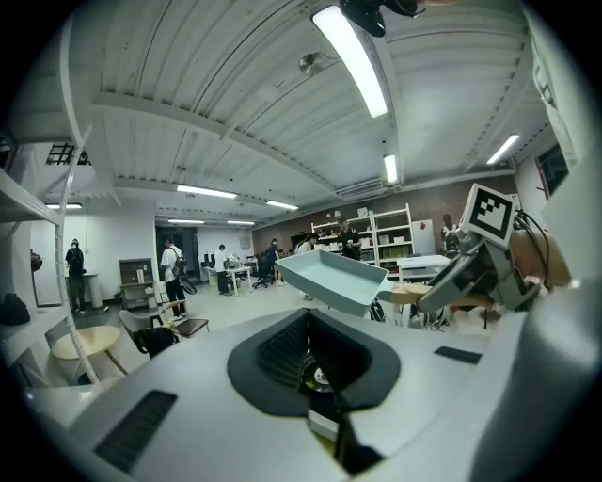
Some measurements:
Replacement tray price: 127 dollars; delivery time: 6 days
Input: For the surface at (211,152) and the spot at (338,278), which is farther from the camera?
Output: the surface at (211,152)
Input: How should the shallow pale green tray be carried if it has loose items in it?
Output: Keep it level
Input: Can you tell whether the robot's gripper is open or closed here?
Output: No, it isn't clear
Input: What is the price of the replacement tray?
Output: 127 dollars
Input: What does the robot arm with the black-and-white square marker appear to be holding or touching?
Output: It appears to be holding the shallow pale green tray by one end.
